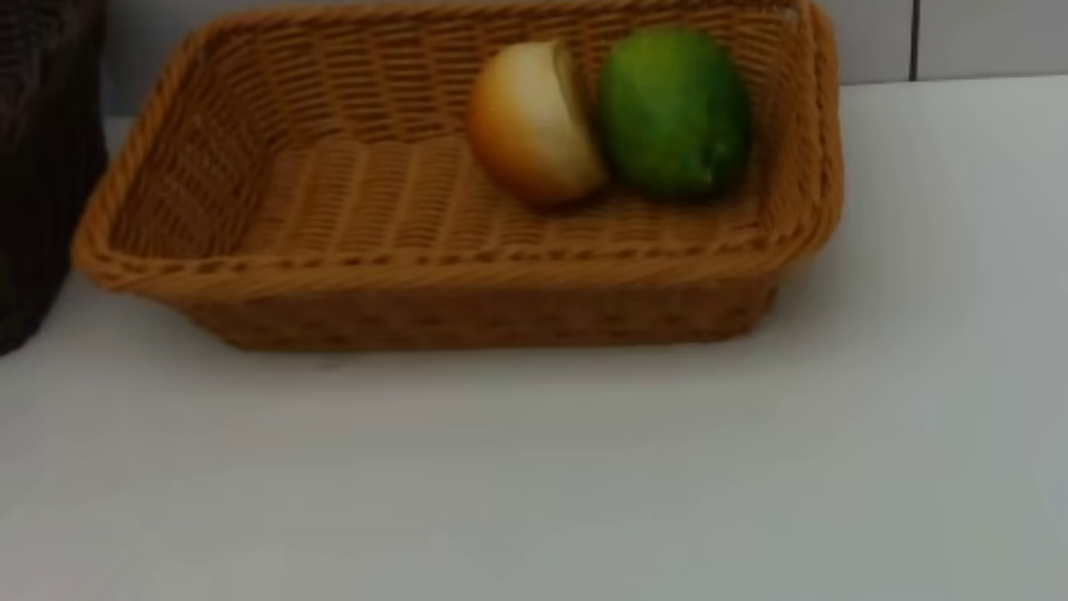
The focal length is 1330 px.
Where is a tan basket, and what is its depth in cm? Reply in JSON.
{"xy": [224, 224], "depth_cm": 55.6}
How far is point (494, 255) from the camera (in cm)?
46.6
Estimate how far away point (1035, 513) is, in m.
0.44
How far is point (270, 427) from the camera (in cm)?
50.0
